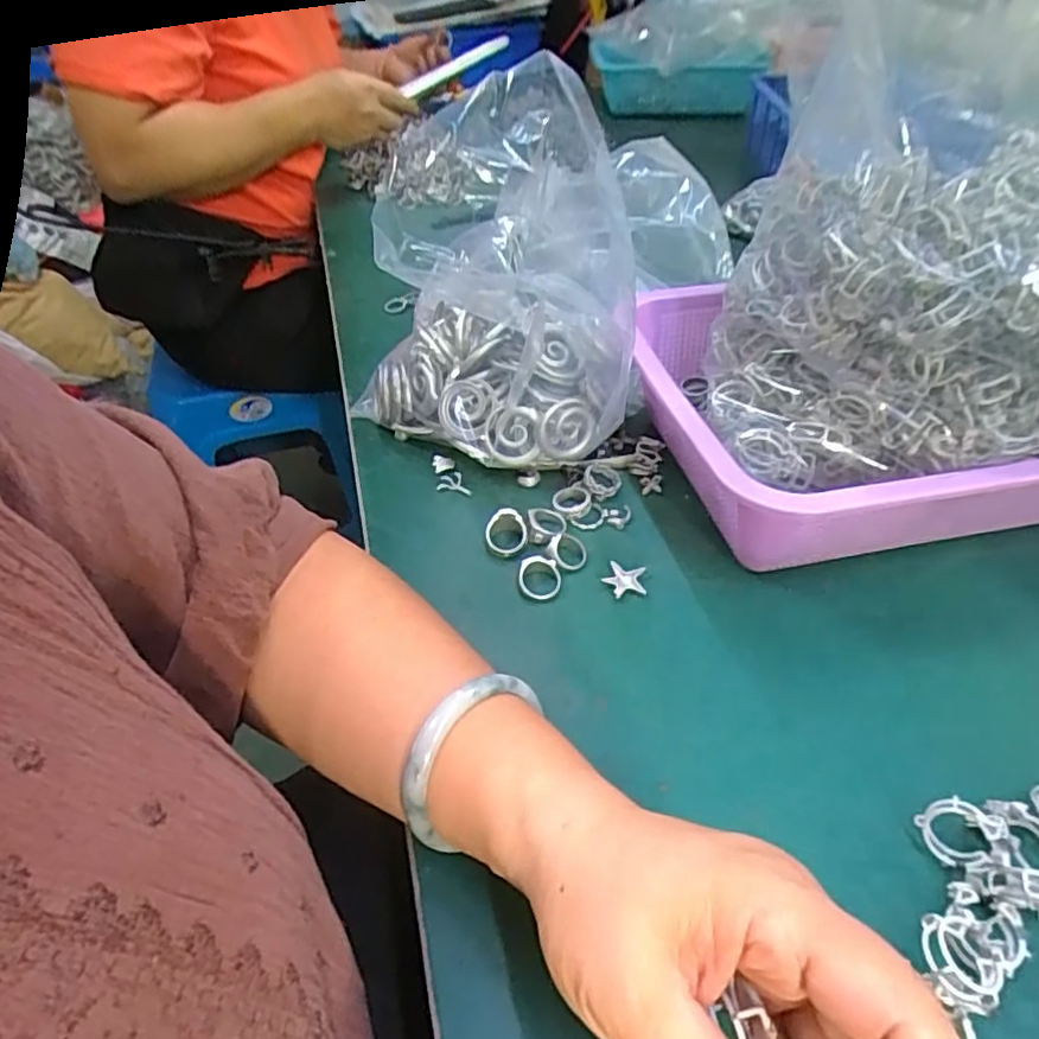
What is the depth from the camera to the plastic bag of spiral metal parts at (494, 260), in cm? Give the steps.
Edge pixels: (541, 52), (497, 469)
Actual size across the line of sight ≈ 25.5 cm
Apparent size = √((541 - 497)² + (469 - 52)²) = 419 px
Focal length ≈ 690 px
Distance from the camera = focal length · actual size / apparent size = 690 · 25.5 / 419 = 42.0 cm
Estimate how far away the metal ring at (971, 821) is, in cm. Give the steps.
Edge pixels: (937, 800), (988, 859)
Actual size across the line of sight ≈ 3.1 cm
Apparent size = √((988 - 937)² + (859 - 800)²) = 78 px
Distance from the camera = focal length · actual size / apparent size = 690 · 3.1 / 78 = 27.4 cm
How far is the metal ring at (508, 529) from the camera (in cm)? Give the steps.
Edge pixels: (506, 507), (506, 559)
Actual size across the line of sight ≈ 3.0 cm
Apparent size = 559 - 507 = 52 px
Distance from the camera = focal length · actual size / apparent size = 690 · 3.0 / 52 = 39.8 cm
